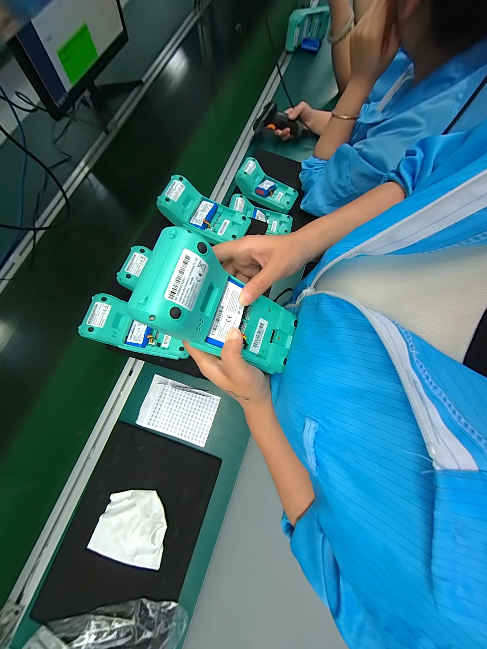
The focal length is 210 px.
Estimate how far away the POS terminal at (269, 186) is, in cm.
60.9
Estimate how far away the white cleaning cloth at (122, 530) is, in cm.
41.5
